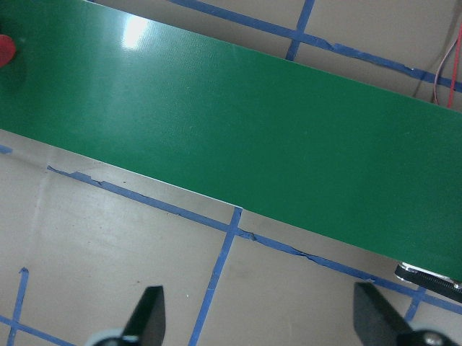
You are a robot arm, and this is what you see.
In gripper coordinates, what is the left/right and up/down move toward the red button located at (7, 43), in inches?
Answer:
9 left; 7 up
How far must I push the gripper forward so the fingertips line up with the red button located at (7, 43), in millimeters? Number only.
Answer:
192
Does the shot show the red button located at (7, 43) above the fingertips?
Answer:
yes
